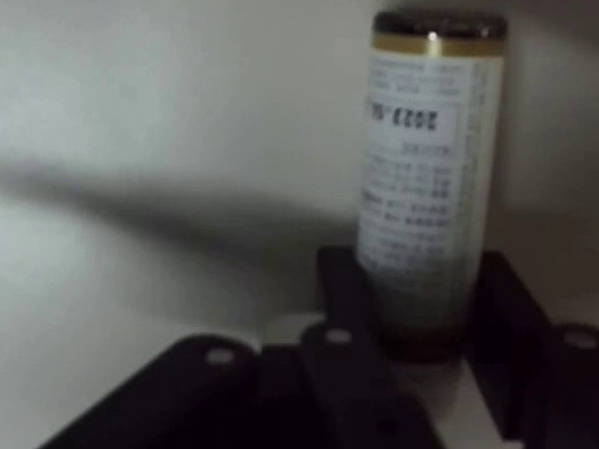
Say the depth of the printed bottle located at (429,141). -> ~0.143 meters.
What's the minimum gripper opening that fits around the printed bottle located at (429,141)? -> ~0.023 meters.
What's the overall length of the printed bottle located at (429,141)? -> ~0.061 meters.
